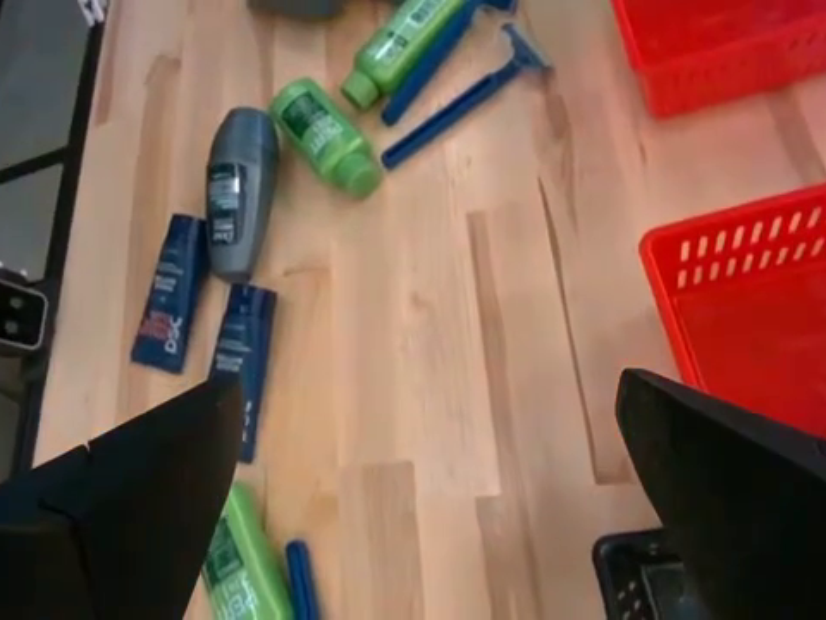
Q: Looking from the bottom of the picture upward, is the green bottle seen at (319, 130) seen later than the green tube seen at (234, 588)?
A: Yes
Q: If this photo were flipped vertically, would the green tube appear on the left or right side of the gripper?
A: Left
